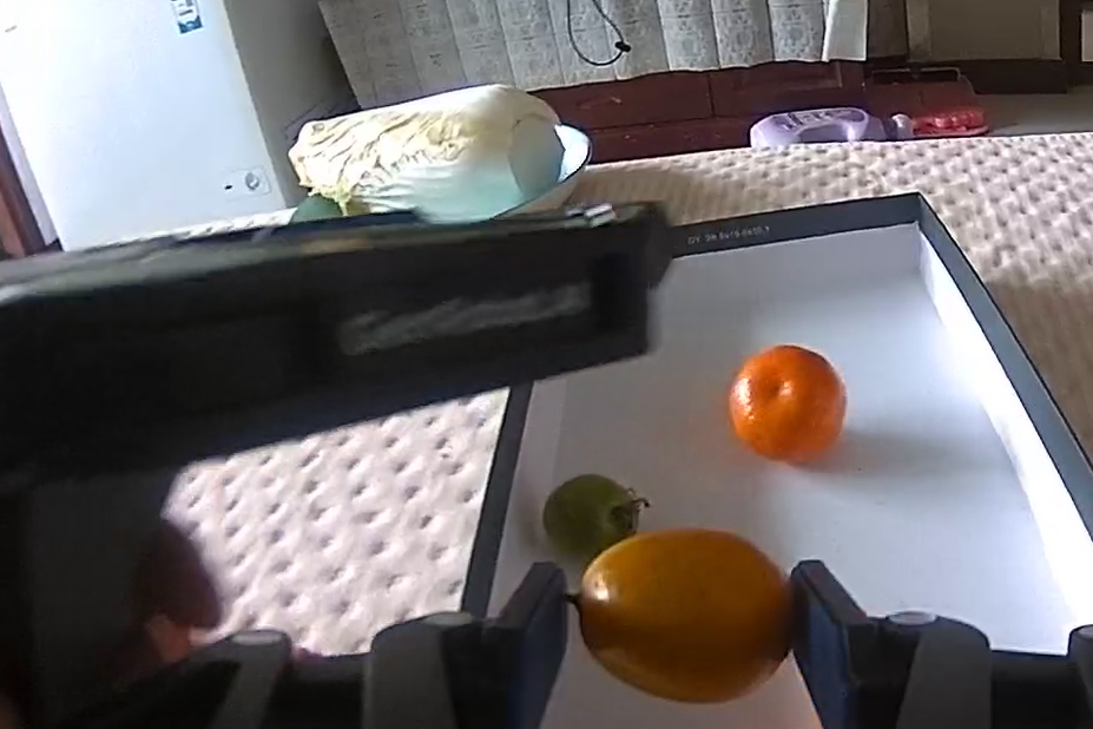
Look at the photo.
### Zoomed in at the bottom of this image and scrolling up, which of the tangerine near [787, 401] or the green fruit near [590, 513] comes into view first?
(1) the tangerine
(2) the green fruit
2

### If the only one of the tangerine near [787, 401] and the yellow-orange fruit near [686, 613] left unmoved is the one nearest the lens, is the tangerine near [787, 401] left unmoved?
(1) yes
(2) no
2

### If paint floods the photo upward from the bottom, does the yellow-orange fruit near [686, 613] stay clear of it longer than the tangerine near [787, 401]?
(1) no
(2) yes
1

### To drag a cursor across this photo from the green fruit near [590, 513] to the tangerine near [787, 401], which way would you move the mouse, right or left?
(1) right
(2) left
1

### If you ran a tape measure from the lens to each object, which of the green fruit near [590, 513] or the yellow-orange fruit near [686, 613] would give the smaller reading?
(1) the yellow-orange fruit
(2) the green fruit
1

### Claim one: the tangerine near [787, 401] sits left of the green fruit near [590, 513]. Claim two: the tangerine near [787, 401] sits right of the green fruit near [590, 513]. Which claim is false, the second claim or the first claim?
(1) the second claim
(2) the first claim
2

